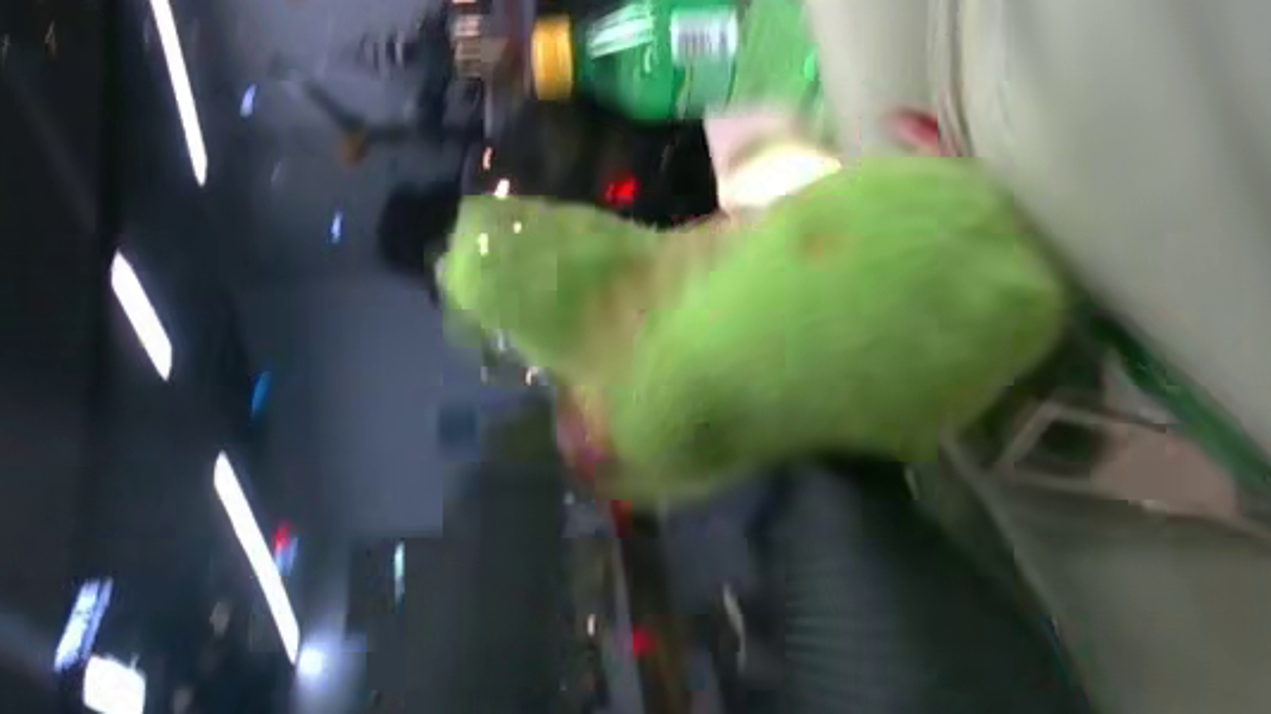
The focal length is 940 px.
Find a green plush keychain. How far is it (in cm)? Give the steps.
Location: (850, 322)
Opposite edges: (525, 355), (1065, 298)
Apparent span = sqrt((1065 - 525)^2 + (355 - 298)^2) = 543 px
Actual span: about 5.0 cm
Distance from the camera = focal length * actual span / apparent span = 940 * 5.0 / 543 = 8.7 cm
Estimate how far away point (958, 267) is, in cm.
7.9
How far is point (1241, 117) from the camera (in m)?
0.07
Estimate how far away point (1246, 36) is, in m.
0.07
